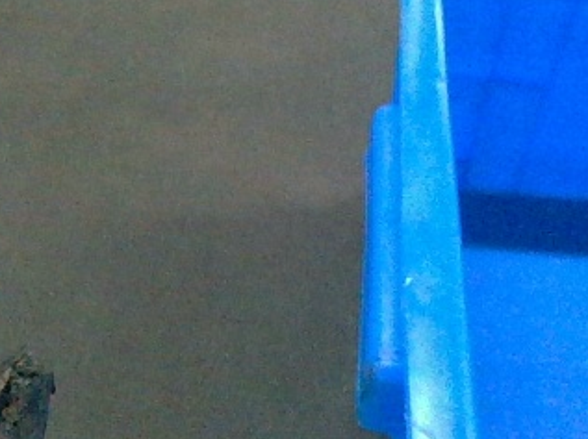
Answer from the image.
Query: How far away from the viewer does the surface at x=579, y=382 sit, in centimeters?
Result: 34.9 cm
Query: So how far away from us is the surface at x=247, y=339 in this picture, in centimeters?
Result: 36.5 cm
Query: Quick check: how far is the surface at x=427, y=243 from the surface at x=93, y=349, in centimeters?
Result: 22.0 cm
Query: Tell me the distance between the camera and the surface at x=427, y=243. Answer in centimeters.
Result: 19.1 cm
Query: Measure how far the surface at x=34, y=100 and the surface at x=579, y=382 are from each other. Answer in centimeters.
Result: 36.8 cm
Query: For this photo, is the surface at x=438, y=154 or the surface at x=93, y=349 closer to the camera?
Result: the surface at x=438, y=154
